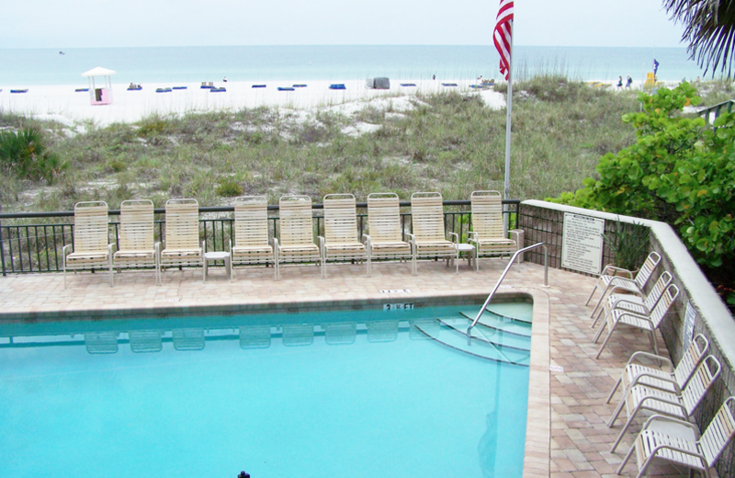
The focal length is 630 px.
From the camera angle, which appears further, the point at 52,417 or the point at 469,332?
the point at 469,332

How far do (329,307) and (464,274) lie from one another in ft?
7.75

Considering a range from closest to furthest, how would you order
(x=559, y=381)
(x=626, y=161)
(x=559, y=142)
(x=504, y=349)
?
1. (x=559, y=381)
2. (x=504, y=349)
3. (x=626, y=161)
4. (x=559, y=142)

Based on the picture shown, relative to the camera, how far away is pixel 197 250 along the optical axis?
925cm

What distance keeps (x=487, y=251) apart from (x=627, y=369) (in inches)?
178

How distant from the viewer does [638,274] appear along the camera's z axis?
7.45m

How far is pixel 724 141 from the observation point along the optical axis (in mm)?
7488

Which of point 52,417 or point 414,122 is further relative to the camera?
point 414,122

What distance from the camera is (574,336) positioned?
711 cm

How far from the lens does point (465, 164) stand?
1877 centimetres

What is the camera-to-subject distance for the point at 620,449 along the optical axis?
4.82 metres

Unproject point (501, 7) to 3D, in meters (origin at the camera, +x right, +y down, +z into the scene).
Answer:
(2.10, -3.63, 9.98)

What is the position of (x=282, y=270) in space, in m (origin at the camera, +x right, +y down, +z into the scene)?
(-1.33, 0.50, 9.96)

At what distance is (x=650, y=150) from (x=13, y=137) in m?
16.5

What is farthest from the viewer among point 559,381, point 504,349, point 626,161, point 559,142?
point 559,142

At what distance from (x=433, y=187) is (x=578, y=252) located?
7711 millimetres

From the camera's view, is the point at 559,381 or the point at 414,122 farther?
the point at 414,122

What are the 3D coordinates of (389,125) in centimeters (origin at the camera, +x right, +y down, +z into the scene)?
(75, -394, 2206)

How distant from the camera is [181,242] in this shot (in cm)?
949

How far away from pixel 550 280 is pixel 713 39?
453cm

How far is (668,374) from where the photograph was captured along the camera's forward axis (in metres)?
5.16

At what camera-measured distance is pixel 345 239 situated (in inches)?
384

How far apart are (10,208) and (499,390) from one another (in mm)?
13612
